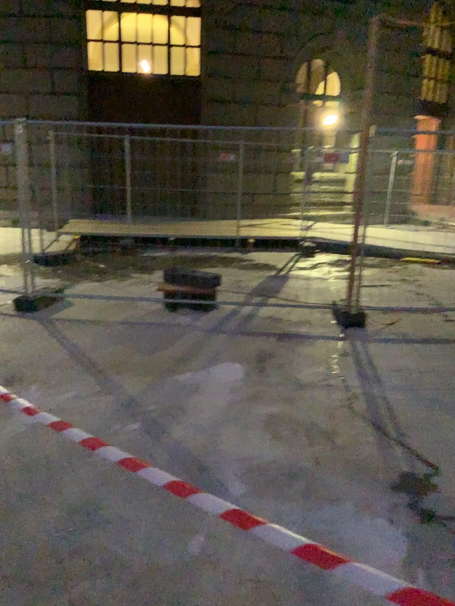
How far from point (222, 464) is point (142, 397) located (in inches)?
37.1

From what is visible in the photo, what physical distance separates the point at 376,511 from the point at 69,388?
2.16 metres

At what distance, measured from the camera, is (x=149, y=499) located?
2391 mm

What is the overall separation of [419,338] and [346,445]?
225 centimetres

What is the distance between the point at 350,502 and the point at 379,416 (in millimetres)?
978

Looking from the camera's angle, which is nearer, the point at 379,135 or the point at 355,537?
the point at 355,537

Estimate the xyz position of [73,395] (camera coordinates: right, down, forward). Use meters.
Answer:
(-1.03, 0.66, 3.38)

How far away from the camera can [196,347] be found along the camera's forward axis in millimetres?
4418

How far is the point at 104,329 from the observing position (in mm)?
4770

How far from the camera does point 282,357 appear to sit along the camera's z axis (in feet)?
13.9

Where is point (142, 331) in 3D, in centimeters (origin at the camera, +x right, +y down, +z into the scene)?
(-80, 33, 477)

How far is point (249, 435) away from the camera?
2.98 metres

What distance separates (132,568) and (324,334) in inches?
128

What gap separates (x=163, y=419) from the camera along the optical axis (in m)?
3.12

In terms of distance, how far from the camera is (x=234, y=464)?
2.67 metres

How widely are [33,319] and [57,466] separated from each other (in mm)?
2585

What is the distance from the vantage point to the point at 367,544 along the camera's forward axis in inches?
82.7

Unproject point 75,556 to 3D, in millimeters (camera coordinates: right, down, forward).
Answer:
(-594, 1026, 1986)

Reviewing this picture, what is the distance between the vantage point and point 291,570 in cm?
191
